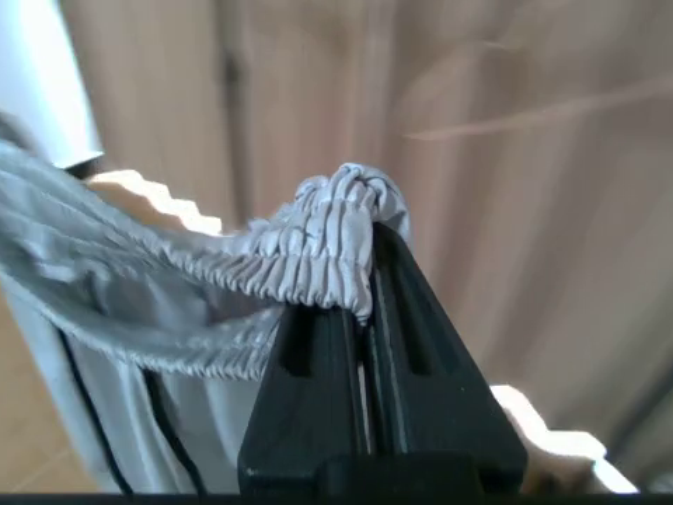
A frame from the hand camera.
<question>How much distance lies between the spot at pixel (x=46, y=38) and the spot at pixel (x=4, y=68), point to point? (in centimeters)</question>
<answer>17.7</answer>
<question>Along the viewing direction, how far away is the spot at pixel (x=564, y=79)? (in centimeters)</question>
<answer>68.9</answer>
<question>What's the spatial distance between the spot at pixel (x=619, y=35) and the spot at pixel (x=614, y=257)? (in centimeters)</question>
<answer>35.8</answer>
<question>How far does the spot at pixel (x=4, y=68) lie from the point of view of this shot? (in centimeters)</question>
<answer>154.9</answer>
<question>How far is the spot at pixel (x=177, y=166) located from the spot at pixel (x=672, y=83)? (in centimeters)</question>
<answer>113.2</answer>
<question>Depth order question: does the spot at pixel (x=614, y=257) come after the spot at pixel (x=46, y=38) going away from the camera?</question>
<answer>no</answer>
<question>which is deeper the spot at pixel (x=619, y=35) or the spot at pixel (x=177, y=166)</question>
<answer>spot at pixel (x=177, y=166)</answer>
